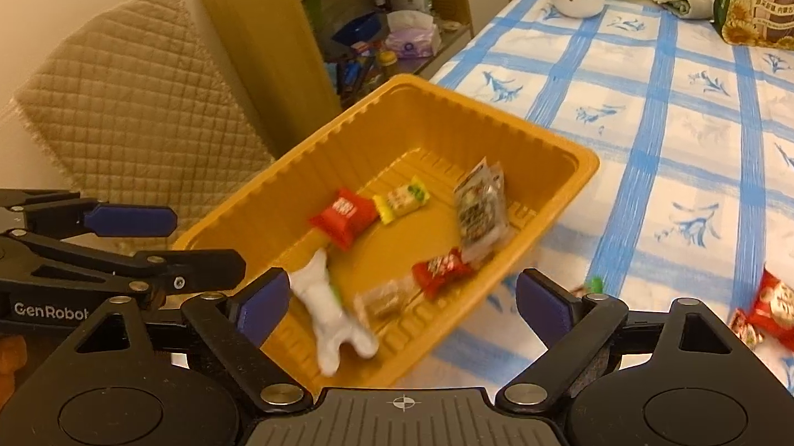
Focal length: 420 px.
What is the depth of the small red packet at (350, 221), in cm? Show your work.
True span ≈ 3.4 cm
Opposite edges: (332, 204), (362, 232)
Span in the image = sqrt((362 - 332)^2 + (232 - 204)^2) = 41 px
Distance = focal length * true span / span in the image = 420 * 3.4 / 41 = 34.8 cm
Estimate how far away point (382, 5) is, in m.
1.315
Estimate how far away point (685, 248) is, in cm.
26.7
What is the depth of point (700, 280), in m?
0.245
